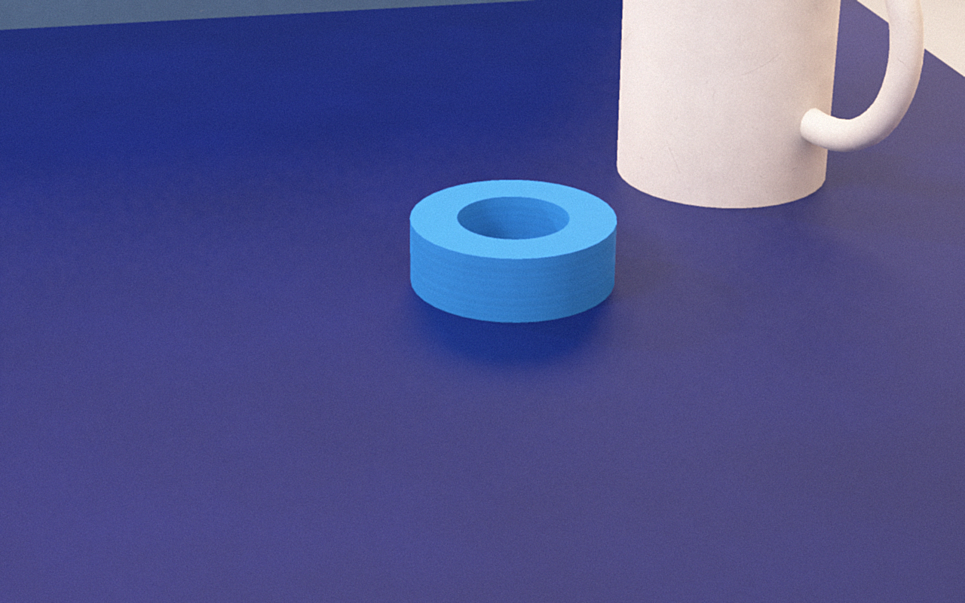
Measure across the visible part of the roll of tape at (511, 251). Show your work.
Physical size ≈ 5.7 cm
Opposite edges: (410, 251), (614, 251)
Apparent size = 614 - 410 = 204 px
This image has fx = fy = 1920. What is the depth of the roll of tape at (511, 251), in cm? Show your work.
Depth = focal length · physical size / apparent size = 1920 · 5.7 / 204 = 53.6 cm
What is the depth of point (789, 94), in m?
0.590
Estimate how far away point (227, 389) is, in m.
0.488
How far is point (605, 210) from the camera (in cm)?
54.9
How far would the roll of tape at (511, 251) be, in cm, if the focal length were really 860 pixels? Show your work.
Depth = focal length · physical size / apparent size = 860 · 5.7 / 204 = 24.0 cm
